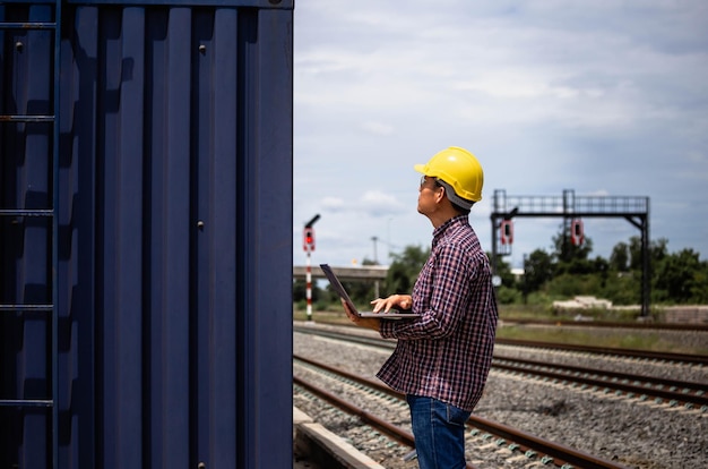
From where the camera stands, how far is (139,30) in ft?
12.9

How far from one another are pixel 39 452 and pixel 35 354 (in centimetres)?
43

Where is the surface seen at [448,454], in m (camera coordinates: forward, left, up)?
(3.68, -0.39, -0.91)

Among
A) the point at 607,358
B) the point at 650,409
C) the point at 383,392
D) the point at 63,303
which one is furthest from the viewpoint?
the point at 607,358

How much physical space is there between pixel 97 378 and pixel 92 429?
0.22 metres

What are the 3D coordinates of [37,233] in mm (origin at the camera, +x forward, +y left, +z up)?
(3867, 1371, 2)

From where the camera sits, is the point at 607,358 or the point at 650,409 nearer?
the point at 650,409

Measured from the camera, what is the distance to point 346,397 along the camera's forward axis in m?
13.9

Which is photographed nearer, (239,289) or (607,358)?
(239,289)

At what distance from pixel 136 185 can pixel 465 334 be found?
5.10 ft

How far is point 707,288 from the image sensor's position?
53.6 metres

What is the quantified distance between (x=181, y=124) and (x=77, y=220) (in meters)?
0.61

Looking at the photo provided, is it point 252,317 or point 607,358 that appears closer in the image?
point 252,317

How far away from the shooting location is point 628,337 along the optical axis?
2452 centimetres

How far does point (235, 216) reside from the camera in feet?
12.8

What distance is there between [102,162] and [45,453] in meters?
1.28

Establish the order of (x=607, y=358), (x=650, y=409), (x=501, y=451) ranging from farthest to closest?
(x=607, y=358), (x=650, y=409), (x=501, y=451)

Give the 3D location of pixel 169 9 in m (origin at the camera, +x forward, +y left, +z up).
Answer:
(3.98, 0.83, 1.00)

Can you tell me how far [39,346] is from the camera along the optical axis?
151 inches

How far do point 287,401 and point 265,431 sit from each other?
16cm

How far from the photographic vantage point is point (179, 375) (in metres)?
3.84

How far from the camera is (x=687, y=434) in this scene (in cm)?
957

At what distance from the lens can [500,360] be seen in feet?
61.6
